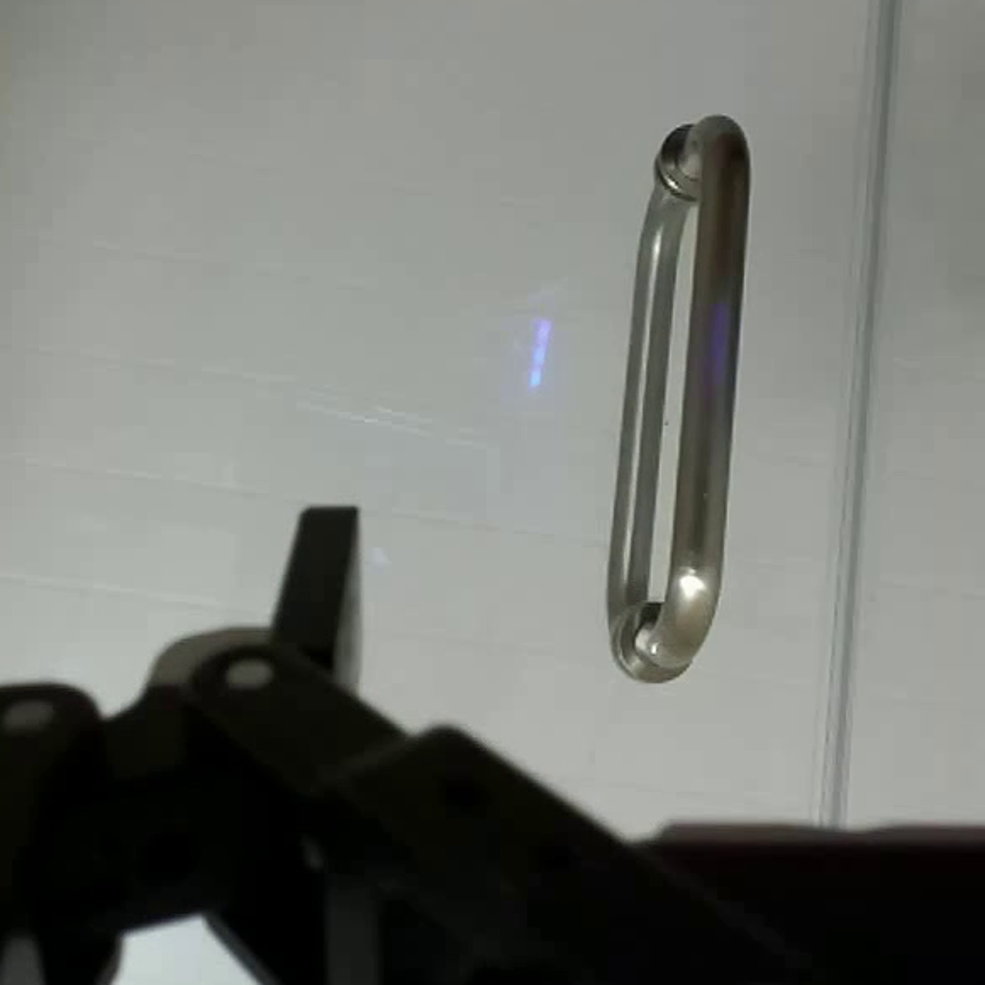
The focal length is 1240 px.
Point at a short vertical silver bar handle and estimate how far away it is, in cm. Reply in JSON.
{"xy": [716, 356], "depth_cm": 45.9}
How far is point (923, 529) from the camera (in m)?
1.169
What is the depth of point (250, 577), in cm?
113.7
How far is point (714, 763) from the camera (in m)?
1.126
